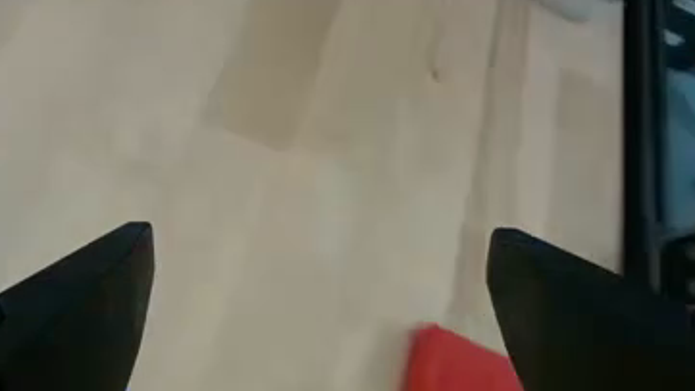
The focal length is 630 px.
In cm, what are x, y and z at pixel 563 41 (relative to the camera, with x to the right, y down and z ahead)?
(13.7, -10.0, 41.4)

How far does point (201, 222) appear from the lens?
0.267 metres

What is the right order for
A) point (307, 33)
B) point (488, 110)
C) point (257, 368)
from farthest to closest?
point (488, 110) → point (307, 33) → point (257, 368)

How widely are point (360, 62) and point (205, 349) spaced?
173 mm

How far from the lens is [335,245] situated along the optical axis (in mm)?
290

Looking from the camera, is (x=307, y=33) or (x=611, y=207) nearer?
(x=307, y=33)

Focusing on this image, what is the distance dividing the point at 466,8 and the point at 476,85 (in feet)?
0.188

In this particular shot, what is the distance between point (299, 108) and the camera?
311 millimetres

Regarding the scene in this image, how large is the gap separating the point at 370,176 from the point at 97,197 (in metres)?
0.131

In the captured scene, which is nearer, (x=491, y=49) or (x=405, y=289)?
(x=405, y=289)

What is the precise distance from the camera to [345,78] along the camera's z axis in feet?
1.083

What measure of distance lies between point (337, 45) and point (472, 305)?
150 millimetres

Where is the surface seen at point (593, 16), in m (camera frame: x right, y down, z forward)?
(0.165, -0.122, 0.439)

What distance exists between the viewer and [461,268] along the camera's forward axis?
31.4 cm

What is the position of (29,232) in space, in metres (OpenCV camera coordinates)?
(-0.127, 0.015, 0.236)

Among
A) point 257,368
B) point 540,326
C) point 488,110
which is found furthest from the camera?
point 488,110

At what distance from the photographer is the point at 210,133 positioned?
0.286 meters

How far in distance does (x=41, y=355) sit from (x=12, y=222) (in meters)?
0.199

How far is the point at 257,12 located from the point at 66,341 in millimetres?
279

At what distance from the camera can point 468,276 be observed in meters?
0.314

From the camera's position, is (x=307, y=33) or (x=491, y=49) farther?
(x=491, y=49)

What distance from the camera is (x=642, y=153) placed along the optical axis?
394mm

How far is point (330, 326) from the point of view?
274 millimetres
